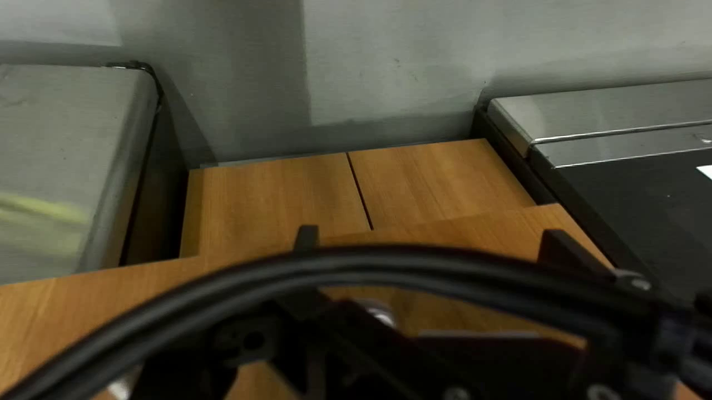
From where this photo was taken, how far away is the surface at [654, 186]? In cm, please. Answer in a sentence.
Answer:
Its depth is about 75.5 cm.
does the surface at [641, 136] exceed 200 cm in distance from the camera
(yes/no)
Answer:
No.
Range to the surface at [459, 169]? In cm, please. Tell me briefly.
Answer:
90.2 cm, roughly.
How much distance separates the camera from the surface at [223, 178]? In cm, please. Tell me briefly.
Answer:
Depth: 88.9 cm.
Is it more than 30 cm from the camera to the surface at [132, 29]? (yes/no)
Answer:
Yes.
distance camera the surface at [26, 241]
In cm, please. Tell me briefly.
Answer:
Close to 44.5 cm.
